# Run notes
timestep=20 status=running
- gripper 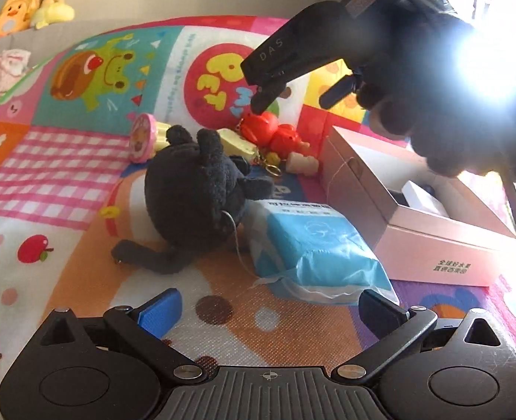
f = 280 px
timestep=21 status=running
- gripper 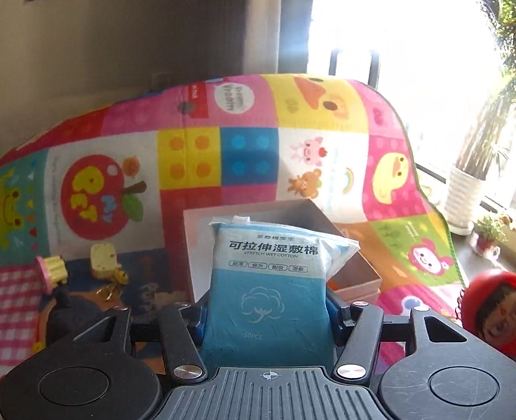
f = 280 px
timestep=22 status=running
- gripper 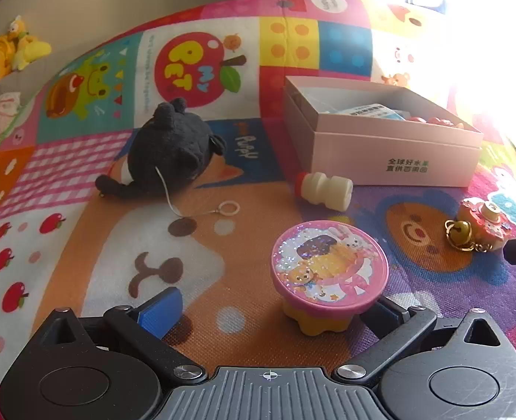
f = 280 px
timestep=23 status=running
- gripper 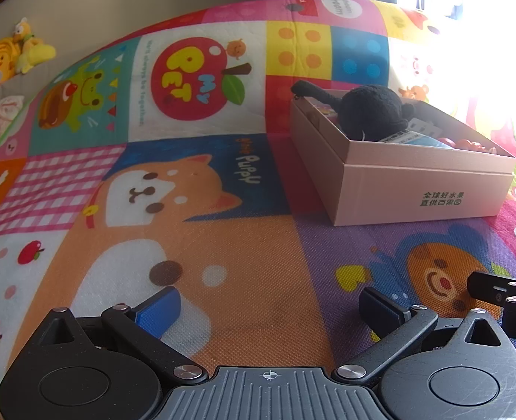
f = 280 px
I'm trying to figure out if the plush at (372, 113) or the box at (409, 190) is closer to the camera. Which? box
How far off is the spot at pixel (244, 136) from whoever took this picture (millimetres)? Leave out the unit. 376
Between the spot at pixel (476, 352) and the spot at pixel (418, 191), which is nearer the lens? spot at pixel (476, 352)
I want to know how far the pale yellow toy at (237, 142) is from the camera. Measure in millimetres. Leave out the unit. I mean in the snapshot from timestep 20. 330
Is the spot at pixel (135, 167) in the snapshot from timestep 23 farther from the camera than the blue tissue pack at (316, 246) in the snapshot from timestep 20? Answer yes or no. yes
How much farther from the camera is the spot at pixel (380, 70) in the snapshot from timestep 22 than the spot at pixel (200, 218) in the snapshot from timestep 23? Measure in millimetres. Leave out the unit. 205
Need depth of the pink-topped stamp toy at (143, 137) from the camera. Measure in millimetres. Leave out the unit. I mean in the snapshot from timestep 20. 271
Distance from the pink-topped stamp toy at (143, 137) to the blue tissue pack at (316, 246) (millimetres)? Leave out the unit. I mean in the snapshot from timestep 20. 221
